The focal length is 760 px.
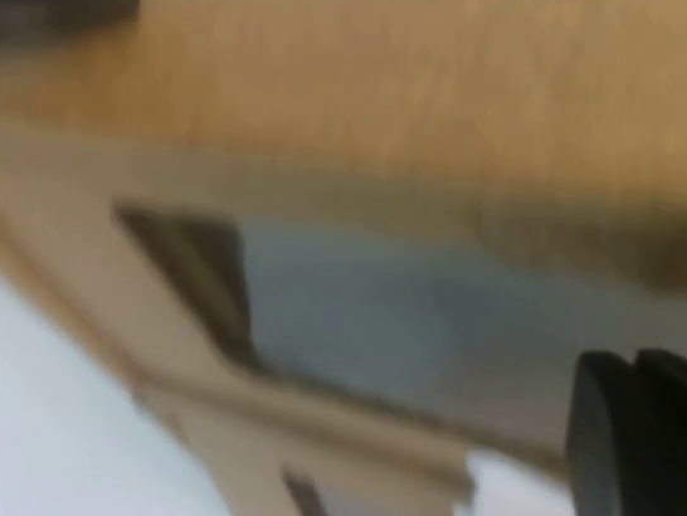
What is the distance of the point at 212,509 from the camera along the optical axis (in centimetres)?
39.3

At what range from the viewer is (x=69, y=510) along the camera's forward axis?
0.42 metres

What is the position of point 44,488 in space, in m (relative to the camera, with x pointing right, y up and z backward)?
(-0.168, -0.130, -0.429)

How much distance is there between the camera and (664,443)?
0.07 meters

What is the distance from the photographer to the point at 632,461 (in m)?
0.07

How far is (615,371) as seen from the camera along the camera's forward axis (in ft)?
0.33

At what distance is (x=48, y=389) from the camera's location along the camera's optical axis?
474 mm

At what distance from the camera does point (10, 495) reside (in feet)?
1.42

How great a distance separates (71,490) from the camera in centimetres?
42.4

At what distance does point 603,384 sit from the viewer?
0.10m
